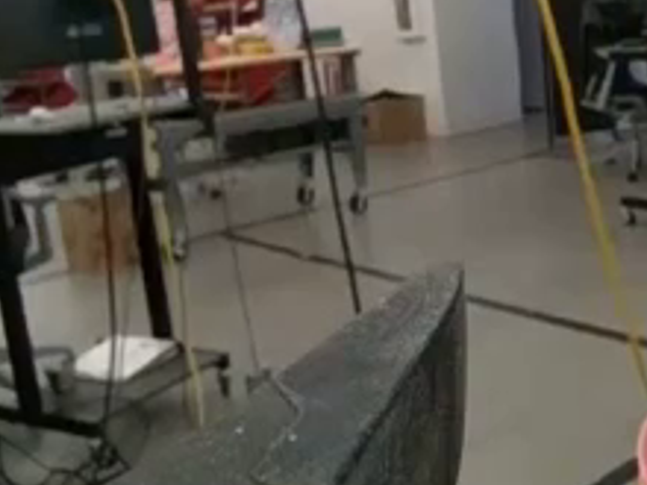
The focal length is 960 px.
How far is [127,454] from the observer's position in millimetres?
2823

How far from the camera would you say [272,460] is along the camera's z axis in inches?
2.65

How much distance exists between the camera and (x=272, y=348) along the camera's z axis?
3.444 metres

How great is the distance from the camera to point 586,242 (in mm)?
3996

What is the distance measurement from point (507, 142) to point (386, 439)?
614.1 cm

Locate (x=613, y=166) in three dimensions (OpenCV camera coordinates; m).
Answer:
(1.583, -0.410, 5.053)

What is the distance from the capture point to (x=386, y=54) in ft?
21.156

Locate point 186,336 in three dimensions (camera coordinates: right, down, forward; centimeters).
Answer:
(-44.7, 31.7, 352.7)

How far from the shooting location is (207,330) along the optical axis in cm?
366.2

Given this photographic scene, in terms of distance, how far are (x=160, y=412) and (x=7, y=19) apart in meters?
1.191

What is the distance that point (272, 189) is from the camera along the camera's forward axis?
5.436m

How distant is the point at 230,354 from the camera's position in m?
3.423

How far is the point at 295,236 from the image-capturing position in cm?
472.1

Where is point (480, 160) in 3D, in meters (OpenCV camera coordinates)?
(0.955, -0.495, 5.732)
